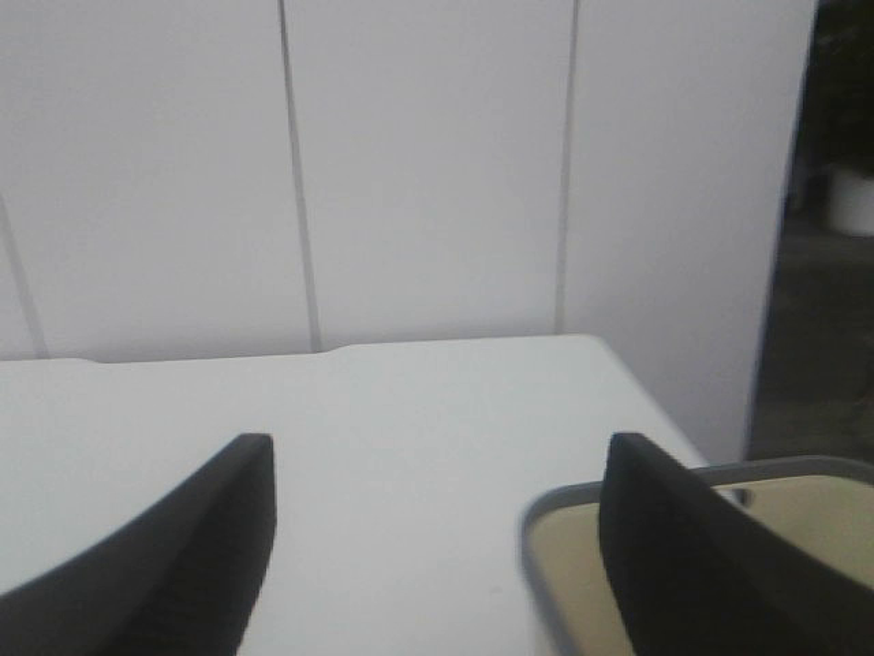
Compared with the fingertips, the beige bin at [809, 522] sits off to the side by 251 mm to the right.
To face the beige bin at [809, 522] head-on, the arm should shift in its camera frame down.
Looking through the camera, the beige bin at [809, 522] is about 457 mm away.
